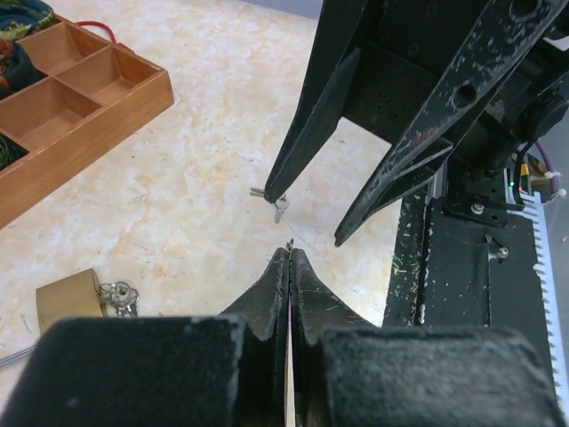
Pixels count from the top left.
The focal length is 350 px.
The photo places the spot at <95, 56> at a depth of 414 mm.
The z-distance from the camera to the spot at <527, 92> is 309 mm.
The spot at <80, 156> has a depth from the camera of 362 mm.
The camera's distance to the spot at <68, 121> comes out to 407 mm.
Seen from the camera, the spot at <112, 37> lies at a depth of 510 mm.
